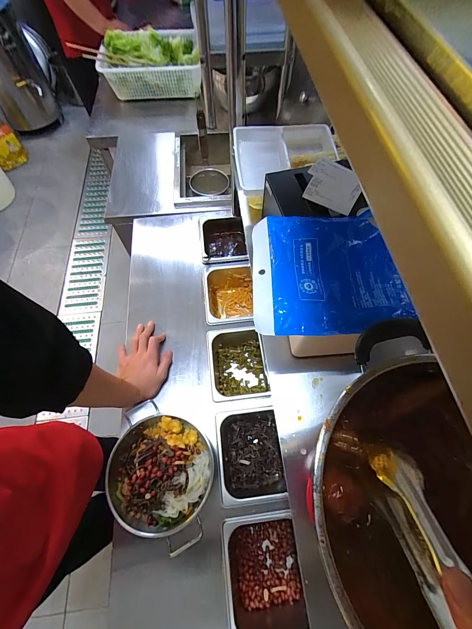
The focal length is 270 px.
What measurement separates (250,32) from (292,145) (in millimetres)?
674

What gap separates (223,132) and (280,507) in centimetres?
116.3

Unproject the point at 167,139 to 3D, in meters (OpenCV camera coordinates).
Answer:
(-0.278, -0.713, 1.113)

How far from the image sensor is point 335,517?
0.240 m

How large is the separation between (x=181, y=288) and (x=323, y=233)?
1.442 feet

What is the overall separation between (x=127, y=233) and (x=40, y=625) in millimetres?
1424

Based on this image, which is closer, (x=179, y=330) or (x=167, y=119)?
(x=179, y=330)

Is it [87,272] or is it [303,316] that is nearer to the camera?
[303,316]

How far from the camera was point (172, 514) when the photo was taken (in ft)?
1.516

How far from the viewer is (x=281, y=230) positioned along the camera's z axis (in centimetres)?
39.7

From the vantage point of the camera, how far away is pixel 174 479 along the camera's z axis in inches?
18.97

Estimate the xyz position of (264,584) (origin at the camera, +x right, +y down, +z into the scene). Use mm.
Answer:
(54, 519, 526)

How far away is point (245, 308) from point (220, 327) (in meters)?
0.143

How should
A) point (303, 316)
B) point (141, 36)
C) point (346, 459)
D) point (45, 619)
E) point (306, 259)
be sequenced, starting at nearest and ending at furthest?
point (346, 459), point (303, 316), point (306, 259), point (45, 619), point (141, 36)

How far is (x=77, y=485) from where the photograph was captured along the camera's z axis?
1.931 feet

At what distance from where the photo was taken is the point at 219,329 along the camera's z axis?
67.4cm

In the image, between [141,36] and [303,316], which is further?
[141,36]

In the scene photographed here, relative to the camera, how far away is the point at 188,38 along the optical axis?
3.911 ft

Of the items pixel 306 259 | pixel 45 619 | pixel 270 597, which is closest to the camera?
pixel 306 259

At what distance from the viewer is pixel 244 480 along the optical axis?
58.1 cm

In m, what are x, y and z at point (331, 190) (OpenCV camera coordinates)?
(0.146, -0.189, 0.418)

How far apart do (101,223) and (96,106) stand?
31.12 inches

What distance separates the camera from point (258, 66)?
962 mm
